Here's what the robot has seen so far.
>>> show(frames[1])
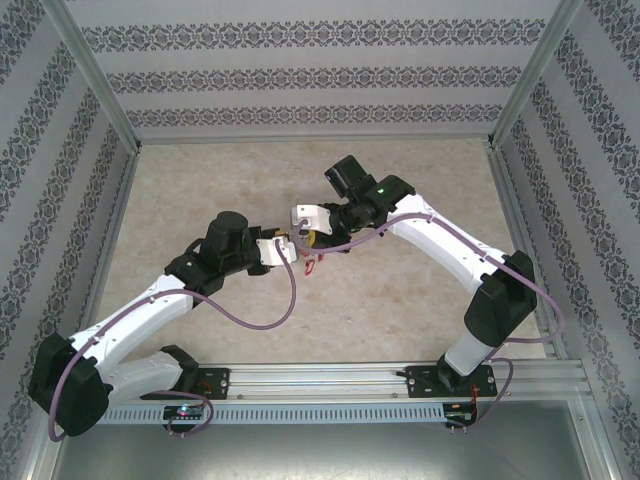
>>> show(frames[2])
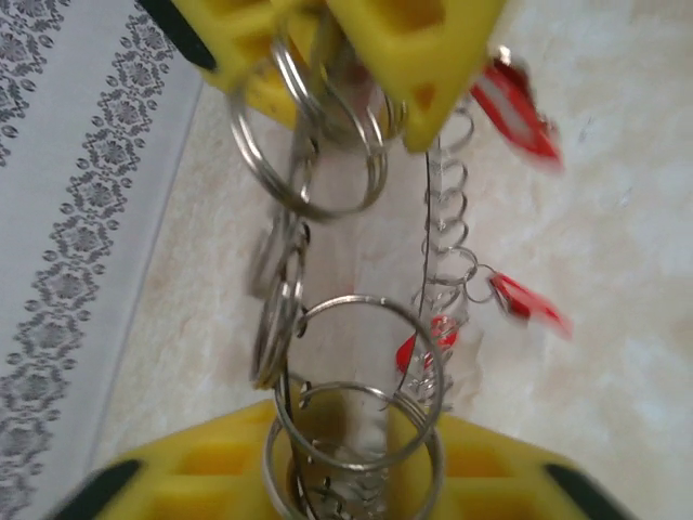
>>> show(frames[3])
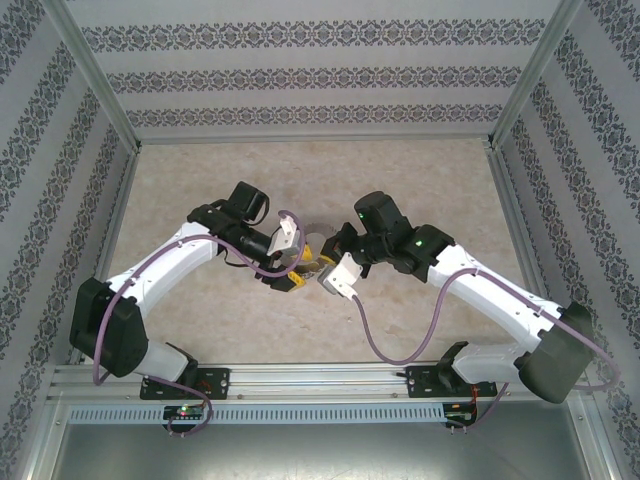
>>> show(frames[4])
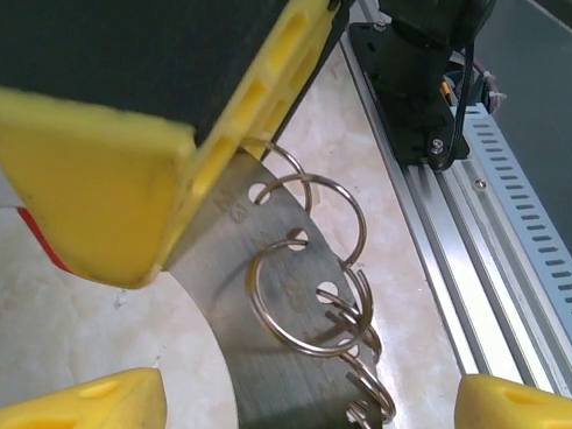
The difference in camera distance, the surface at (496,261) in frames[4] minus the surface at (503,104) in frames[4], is -11.7 centimeters.
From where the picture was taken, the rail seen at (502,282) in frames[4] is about 34.0 centimeters away.
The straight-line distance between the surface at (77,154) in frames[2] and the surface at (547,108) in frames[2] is 52.1 centimeters.
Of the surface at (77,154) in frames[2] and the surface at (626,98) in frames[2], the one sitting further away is the surface at (77,154) in frames[2].
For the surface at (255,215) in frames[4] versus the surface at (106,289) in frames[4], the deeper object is the surface at (106,289) in frames[4].
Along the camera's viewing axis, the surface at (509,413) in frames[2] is 23.6 centimeters out.
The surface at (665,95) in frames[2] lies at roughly 23.4 centimeters from the camera.
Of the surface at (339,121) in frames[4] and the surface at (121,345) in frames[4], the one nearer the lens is the surface at (121,345) in frames[4].
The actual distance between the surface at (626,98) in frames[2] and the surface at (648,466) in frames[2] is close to 19.9 centimeters.
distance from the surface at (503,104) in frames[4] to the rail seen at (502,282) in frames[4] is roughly 21.9 centimeters
